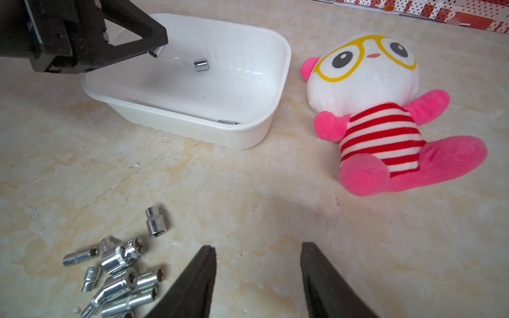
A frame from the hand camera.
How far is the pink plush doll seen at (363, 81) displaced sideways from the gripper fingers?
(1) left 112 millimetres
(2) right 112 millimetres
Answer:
2
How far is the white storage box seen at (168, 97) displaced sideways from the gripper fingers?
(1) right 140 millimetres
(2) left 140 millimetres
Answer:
2
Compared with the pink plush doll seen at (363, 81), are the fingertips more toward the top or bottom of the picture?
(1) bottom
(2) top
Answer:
1
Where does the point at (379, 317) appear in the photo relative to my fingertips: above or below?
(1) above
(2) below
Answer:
2
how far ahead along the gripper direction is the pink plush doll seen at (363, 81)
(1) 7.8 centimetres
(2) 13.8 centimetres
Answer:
2
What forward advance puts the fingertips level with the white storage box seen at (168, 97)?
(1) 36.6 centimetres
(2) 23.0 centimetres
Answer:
2
